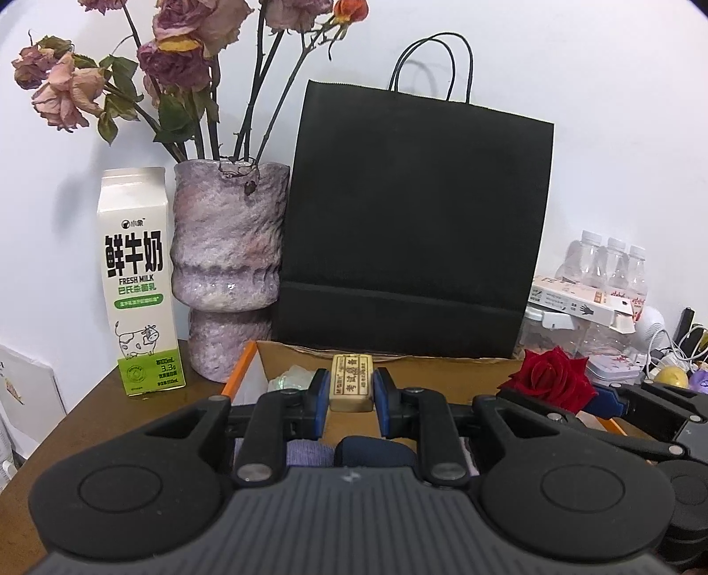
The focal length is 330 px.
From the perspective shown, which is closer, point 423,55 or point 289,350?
point 289,350

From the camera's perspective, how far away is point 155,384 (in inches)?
11.89

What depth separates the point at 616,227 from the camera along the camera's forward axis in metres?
0.40

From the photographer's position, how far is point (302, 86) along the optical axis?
35.1 centimetres

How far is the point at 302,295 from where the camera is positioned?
0.32 m

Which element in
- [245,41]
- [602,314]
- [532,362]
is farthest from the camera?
[245,41]

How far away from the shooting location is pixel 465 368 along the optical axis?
0.33 meters

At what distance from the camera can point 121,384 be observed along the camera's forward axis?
11.93 inches

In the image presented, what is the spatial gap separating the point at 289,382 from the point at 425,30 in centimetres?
45.5

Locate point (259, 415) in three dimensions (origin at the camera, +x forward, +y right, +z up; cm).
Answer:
(8.3, -2.5, -3.3)

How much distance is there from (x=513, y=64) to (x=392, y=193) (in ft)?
0.97

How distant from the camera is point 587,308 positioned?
302 mm

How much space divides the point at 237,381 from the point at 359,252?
16.0cm

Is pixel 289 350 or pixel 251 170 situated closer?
pixel 251 170

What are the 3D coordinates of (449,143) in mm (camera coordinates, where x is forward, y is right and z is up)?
(277, 91, 142)

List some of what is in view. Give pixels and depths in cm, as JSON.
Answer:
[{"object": "milk carton", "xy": [138, 283], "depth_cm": 26.6}, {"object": "black paper bag", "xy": [412, 221], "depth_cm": 30.0}, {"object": "open cardboard box", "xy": [398, 359], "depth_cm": 31.9}, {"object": "small tan eraser-like block", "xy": [352, 388], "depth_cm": 13.0}]

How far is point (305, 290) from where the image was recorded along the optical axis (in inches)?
12.52

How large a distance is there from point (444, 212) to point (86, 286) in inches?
22.16
